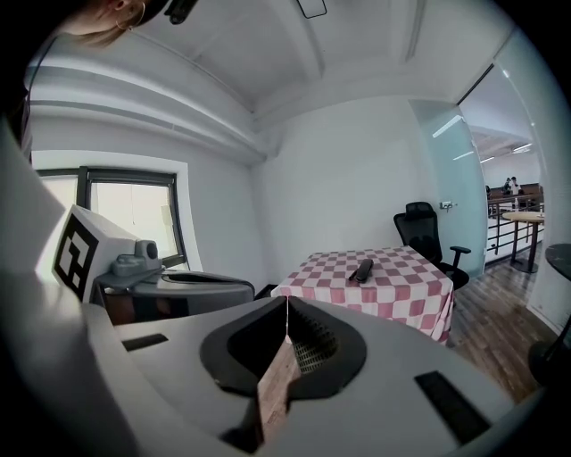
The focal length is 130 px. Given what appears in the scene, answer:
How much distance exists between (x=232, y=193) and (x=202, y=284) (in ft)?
5.534

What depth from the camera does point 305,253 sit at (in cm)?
176.8

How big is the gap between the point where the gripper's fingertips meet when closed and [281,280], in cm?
200.6

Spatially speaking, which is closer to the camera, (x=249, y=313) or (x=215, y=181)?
(x=249, y=313)

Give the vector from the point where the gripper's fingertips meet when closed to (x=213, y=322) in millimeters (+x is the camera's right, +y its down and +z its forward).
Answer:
(-31, -5, -50)

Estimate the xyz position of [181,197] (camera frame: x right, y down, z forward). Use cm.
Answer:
(-103.8, -31.1, 111.4)

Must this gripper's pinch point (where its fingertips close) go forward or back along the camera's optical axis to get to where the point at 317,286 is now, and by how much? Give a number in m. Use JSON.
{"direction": "forward", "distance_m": 0.492}

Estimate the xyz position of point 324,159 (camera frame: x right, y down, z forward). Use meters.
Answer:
(0.455, -0.853, 1.505)

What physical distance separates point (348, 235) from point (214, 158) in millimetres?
1813

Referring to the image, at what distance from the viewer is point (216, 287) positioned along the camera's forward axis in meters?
0.102

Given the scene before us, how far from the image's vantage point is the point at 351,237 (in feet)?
4.956

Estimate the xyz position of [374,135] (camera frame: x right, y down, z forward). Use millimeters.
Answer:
(1024, -1103, 1227)

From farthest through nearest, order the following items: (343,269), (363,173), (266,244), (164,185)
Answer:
(266,244)
(363,173)
(164,185)
(343,269)

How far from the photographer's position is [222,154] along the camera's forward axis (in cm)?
143.7

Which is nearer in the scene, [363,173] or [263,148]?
[363,173]

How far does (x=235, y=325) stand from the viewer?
58mm

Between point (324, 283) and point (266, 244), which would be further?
point (266, 244)

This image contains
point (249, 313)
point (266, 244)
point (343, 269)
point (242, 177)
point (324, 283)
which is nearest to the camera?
point (249, 313)

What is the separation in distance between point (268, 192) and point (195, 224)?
3.528ft

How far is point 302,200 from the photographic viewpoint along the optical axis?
1.697 meters

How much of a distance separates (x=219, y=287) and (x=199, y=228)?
1293mm

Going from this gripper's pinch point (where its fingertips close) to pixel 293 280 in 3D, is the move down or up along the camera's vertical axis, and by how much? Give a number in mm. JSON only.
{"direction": "down", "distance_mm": 227}

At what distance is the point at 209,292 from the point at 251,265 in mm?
1793

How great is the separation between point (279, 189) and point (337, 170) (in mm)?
790

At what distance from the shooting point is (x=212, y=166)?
132.8 centimetres

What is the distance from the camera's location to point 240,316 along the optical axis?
69mm

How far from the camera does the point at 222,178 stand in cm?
145.5
